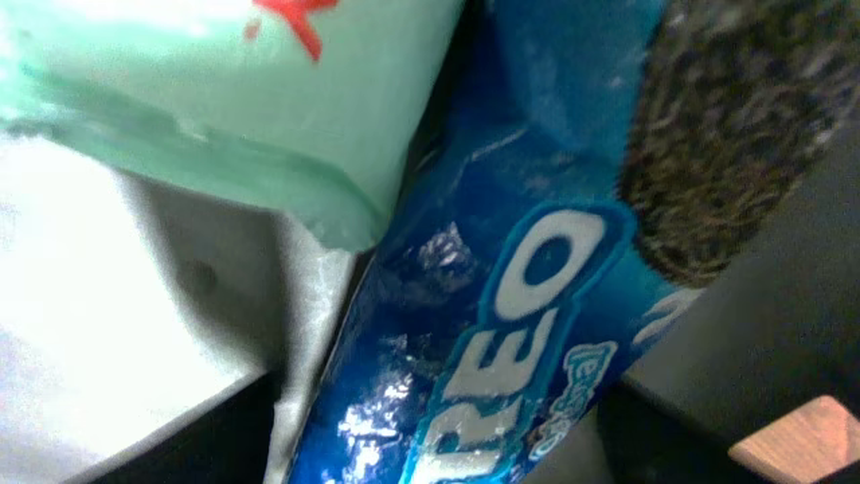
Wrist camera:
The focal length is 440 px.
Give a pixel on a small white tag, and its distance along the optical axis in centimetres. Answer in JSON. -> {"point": null, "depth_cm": null}
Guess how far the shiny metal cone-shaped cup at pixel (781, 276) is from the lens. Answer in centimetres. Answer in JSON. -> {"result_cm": null}
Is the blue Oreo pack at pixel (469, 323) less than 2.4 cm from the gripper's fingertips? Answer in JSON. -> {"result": false}
